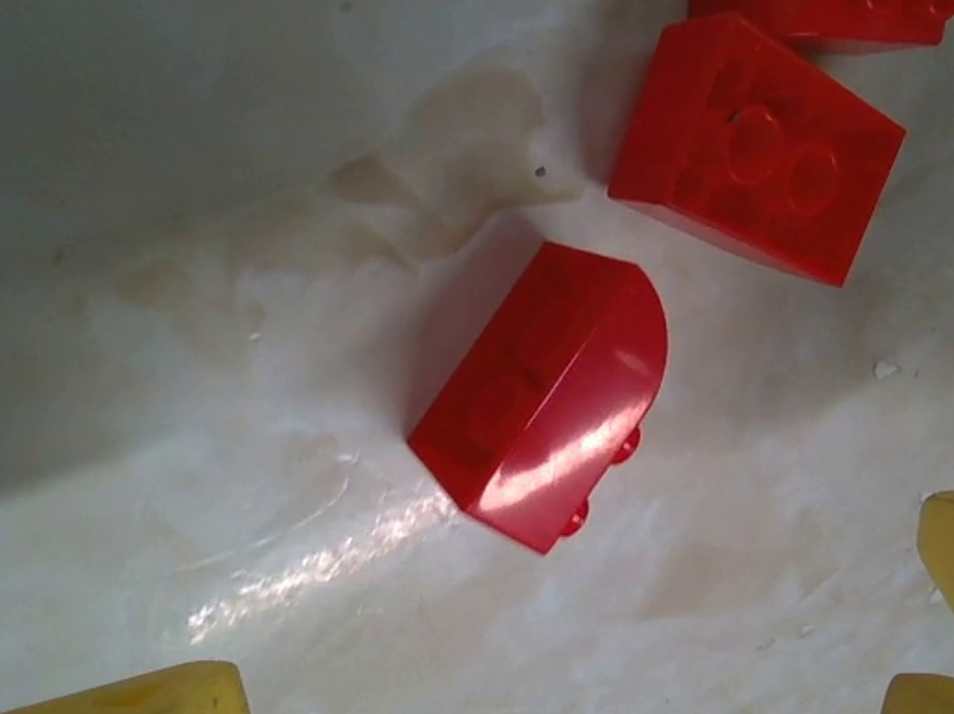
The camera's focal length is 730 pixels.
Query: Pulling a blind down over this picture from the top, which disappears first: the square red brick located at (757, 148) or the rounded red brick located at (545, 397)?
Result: The square red brick
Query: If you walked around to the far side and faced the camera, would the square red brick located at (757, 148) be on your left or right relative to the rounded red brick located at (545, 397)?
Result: Left
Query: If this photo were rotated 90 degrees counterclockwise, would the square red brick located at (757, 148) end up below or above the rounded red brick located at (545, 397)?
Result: Above
